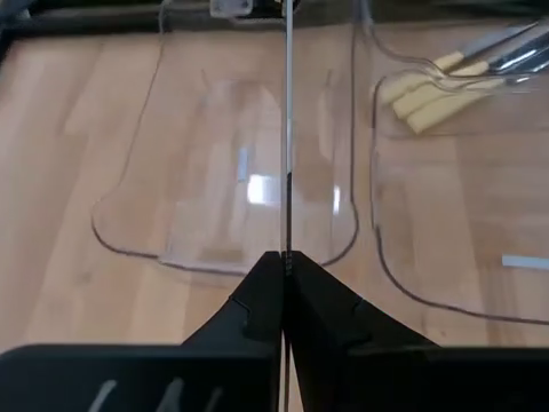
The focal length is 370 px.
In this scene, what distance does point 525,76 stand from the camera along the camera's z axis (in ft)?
1.250

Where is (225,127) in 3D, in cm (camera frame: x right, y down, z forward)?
(-5.1, -8.2, 38.5)

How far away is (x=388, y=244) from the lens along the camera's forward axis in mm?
317

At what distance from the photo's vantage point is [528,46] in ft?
1.301

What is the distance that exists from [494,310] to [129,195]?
329mm

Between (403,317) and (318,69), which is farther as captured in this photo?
(318,69)

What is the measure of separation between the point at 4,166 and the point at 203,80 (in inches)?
9.41

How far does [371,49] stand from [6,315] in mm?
449

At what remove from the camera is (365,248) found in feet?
1.039

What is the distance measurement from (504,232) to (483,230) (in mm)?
16

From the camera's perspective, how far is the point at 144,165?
37.2 centimetres

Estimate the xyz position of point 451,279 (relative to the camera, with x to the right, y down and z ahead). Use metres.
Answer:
(0.139, 0.058, 0.300)

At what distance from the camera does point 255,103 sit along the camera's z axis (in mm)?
395

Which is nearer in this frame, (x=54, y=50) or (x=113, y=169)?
(x=113, y=169)

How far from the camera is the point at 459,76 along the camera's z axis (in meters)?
0.386

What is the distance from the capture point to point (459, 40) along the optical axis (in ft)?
1.340

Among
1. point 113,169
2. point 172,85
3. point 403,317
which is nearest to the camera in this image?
point 403,317

